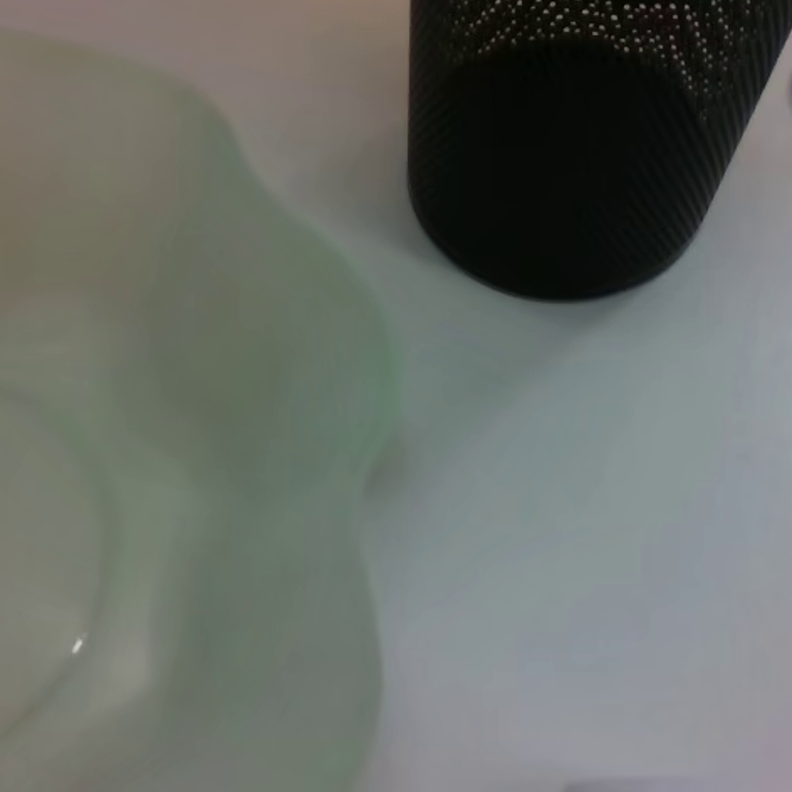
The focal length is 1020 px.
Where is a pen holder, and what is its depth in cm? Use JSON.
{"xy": [581, 113], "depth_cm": 20.3}
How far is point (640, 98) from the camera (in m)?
0.199
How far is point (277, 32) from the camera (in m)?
0.300
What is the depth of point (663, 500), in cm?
23.7
